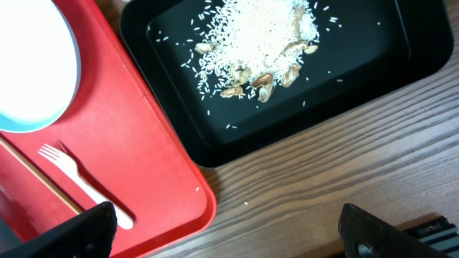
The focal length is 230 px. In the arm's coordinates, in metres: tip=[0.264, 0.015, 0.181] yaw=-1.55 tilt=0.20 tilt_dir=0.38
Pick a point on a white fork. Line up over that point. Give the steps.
White fork: pixel (61, 160)
Spot straight below the gripper: (239, 119)
Offset right in the picture: about -0.239 m
Offset up in the picture: about -0.060 m
Picture right, in the arm's axes = (cos(yaw), sin(yaw)) = (cos(-1.55), sin(-1.55)) = (0.021, -1.000)
Picture up, in the arm's axes = (-sin(yaw), cos(yaw)) = (1.000, 0.021)
Move = offset right * picture right + offset up * picture up = -0.239 * (0.021, -1.000) + (-0.060) * (1.000, 0.021) = (-0.065, 0.238) m
New position = tip + move = (0.264, 0.015) + (-0.065, 0.238) = (0.199, 0.253) m
Distance to move = sqrt((-0.065)^2 + 0.238^2) = 0.247 m
Already lined up (within 0.02 m)? 0.247 >= 0.02, so no
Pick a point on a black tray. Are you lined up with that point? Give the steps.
Black tray: pixel (381, 56)
Spot straight below the gripper: (239, 119)
Offset right in the picture: about 0.153 m
Offset up in the picture: about 0.073 m
Picture right, in the arm's axes = (cos(yaw), sin(yaw)) = (cos(-1.55), sin(-1.55)) = (0.021, -1.000)
Picture up, in the arm's axes = (-sin(yaw), cos(yaw)) = (1.000, 0.021)
Move = offset right * picture right + offset up * picture up = 0.153 * (0.021, -1.000) + 0.073 * (1.000, 0.021) = (0.076, -0.151) m
New position = tip + move = (0.264, 0.015) + (0.076, -0.151) = (0.340, -0.136) m
Distance to move = sqrt(0.076^2 + (-0.151)^2) = 0.169 m
Lined up (within 0.02 m)? 0.169 >= 0.02, so no
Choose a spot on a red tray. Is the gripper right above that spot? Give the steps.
Red tray: pixel (113, 130)
Spot straight below the gripper: (239, 119)
Offset right in the picture: about -0.161 m
Offset up in the picture: about -0.018 m
Picture right, in the arm's axes = (cos(yaw), sin(yaw)) = (cos(-1.55), sin(-1.55)) = (0.021, -1.000)
Picture up, in the arm's axes = (-sin(yaw), cos(yaw)) = (1.000, 0.021)
Move = offset right * picture right + offset up * picture up = -0.161 * (0.021, -1.000) + (-0.018) * (1.000, 0.021) = (-0.021, 0.161) m
New position = tip + move = (0.264, 0.015) + (-0.021, 0.161) = (0.243, 0.176) m
Distance to move = sqrt((-0.021)^2 + 0.161^2) = 0.162 m
Lined up (within 0.02 m)? 0.162 >= 0.02, so no
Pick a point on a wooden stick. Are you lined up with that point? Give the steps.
Wooden stick: pixel (34, 170)
Spot straight below the gripper: (239, 119)
Offset right in the picture: about -0.286 m
Offset up in the picture: about -0.079 m
Picture right, in the arm's axes = (cos(yaw), sin(yaw)) = (cos(-1.55), sin(-1.55)) = (0.021, -1.000)
Picture up, in the arm's axes = (-sin(yaw), cos(yaw)) = (1.000, 0.021)
Move = offset right * picture right + offset up * picture up = -0.286 * (0.021, -1.000) + (-0.079) * (1.000, 0.021) = (-0.085, 0.284) m
New position = tip + move = (0.264, 0.015) + (-0.085, 0.284) = (0.179, 0.299) m
Distance to move = sqrt((-0.085)^2 + 0.284^2) = 0.296 m
Lined up (within 0.02 m)? 0.296 >= 0.02, so no
